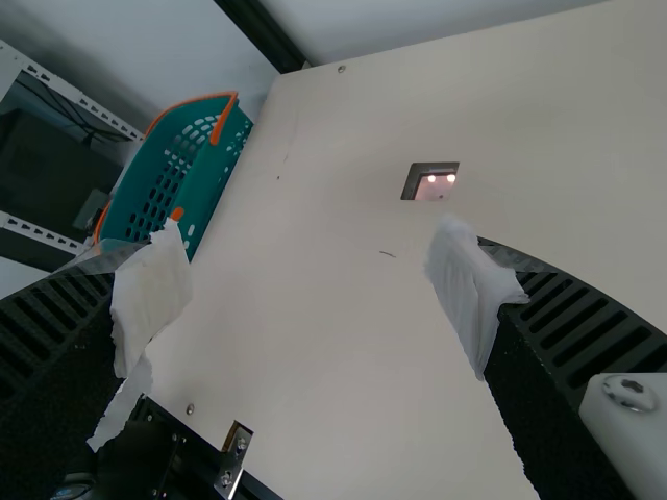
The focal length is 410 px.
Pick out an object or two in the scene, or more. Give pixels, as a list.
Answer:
- teal basket (183, 183)

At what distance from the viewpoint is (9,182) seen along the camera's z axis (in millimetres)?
1036

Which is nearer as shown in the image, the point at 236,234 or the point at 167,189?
the point at 236,234

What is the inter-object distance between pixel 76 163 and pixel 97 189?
0.290ft

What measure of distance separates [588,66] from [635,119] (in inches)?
3.32

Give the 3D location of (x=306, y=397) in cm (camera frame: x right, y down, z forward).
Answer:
(-3.0, 16.5, 45.4)

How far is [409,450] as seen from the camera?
37.1 cm

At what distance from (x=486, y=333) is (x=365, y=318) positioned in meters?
0.371

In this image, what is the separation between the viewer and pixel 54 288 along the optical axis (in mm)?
83

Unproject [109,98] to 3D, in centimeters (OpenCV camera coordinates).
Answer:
(-71.6, -48.2, 129.4)

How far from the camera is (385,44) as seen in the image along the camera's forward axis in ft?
2.156

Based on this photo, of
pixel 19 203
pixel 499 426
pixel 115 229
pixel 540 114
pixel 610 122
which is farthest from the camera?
pixel 19 203

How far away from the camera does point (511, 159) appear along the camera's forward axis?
16.77 inches

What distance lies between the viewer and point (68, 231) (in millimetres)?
1134

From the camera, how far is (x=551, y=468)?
0.219 ft

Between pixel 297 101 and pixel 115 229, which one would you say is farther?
pixel 115 229

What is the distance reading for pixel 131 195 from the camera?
856 millimetres

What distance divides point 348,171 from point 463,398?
32.3cm
